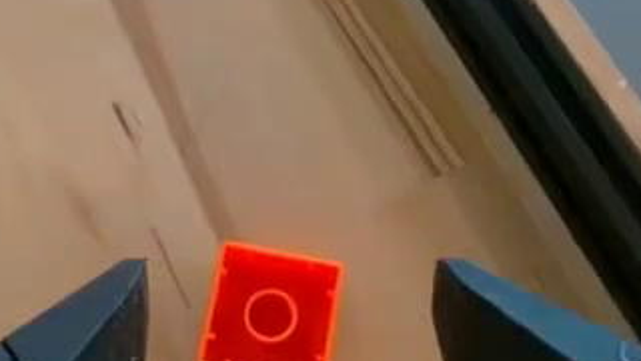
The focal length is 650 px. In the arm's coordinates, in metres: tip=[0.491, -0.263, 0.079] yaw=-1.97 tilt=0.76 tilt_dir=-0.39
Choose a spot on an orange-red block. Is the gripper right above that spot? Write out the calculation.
Orange-red block: at (275, 295)
Where the gripper would land: (283, 339)
Gap right in the picture ≈ -0.002 m
Gap up in the picture ≈ 0.010 m
Picture right, in the arm's axes = (cos(yaw), sin(yaw)) = (cos(-1.97), sin(-1.97)) = (-0.389, -0.921)
Picture up, in the arm's axes = (-sin(yaw), cos(yaw)) = (0.921, -0.389)
Move = gap right × picture right + gap up × picture up = -0.002 × (-0.389, -0.921) + 0.010 × (0.921, -0.389) = (0.010, -0.002) m
Goal = tip + move = (0.491, -0.263) + (0.010, -0.002) = (0.501, -0.265) m
Length of the move = √(0.010² + (-0.002)²) = 0.010 m
Lined up (within 0.02 m)? 0.010 < 0.02, so yes
